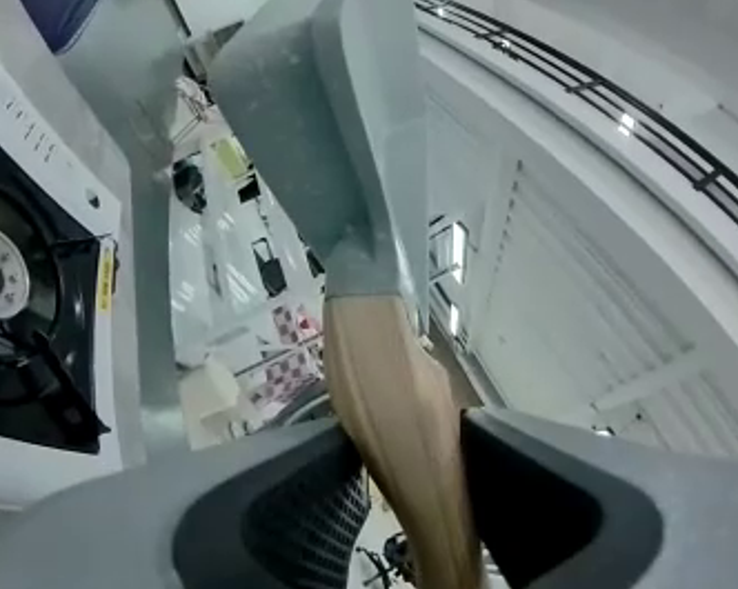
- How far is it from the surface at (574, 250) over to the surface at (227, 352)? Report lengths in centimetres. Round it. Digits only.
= 239
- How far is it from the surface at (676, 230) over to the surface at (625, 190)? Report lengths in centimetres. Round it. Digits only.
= 34
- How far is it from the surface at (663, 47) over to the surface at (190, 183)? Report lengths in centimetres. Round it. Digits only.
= 474
